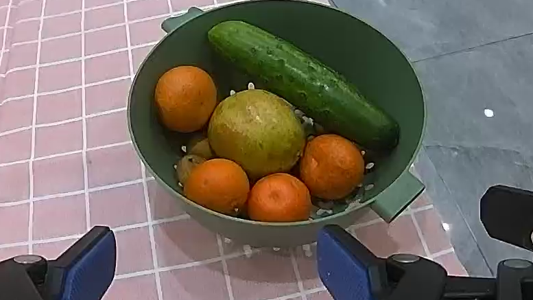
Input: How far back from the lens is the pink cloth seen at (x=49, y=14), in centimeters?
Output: approx. 54.6 cm
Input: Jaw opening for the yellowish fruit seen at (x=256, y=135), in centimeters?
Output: approx. 6.8 cm
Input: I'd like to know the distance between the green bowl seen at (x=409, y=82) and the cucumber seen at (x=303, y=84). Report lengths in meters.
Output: approx. 0.076 m
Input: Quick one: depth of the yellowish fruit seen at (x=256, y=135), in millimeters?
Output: approx. 343 mm
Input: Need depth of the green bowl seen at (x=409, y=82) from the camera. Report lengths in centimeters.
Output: approx. 34.0 cm
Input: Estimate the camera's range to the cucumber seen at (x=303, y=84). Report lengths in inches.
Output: approx. 14.1 in
